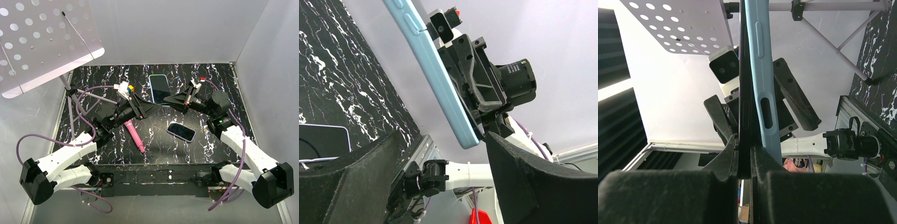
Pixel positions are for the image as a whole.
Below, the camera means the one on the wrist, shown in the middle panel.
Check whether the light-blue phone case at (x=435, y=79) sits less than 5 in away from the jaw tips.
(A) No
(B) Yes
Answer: (B)
